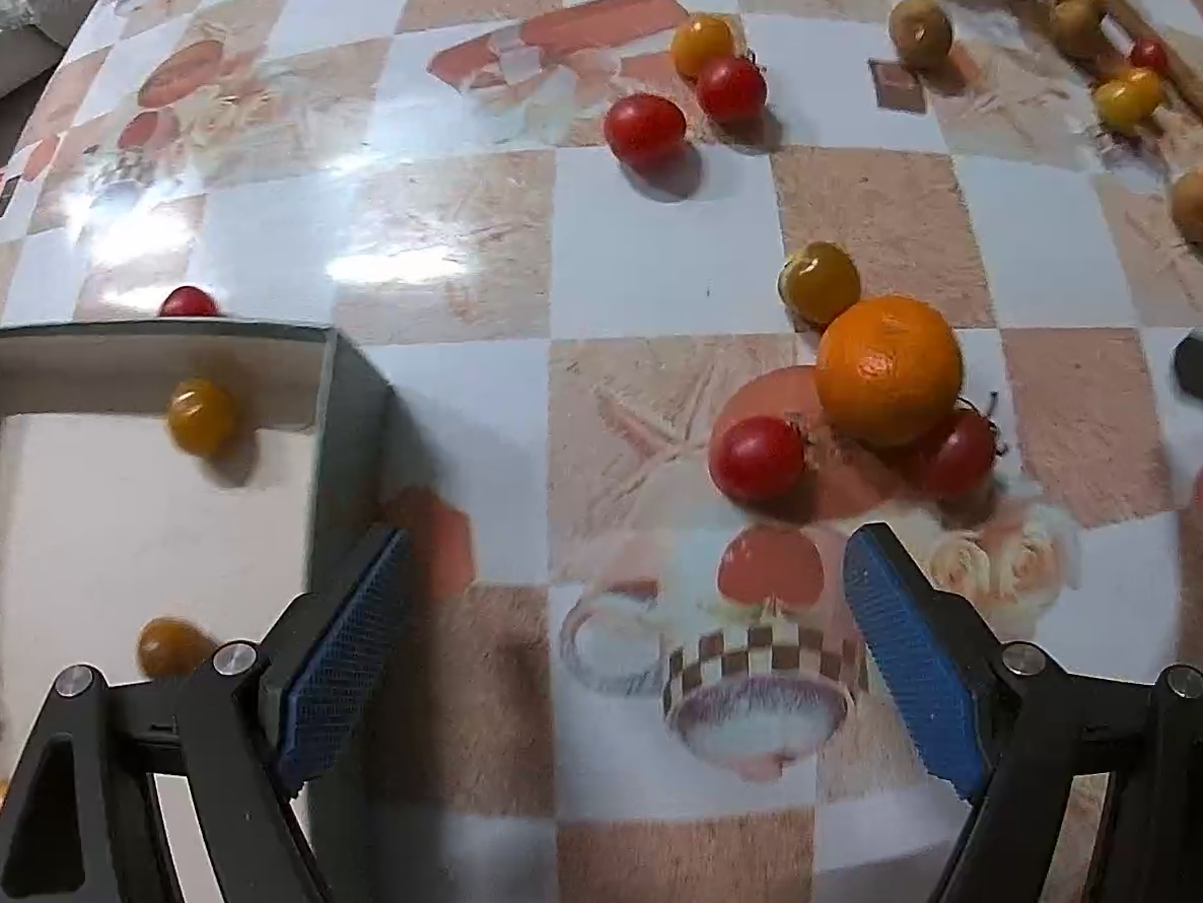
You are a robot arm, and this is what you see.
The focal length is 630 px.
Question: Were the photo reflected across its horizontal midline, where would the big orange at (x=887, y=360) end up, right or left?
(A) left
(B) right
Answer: B

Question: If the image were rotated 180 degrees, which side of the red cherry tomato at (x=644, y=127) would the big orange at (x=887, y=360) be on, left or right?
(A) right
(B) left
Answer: B

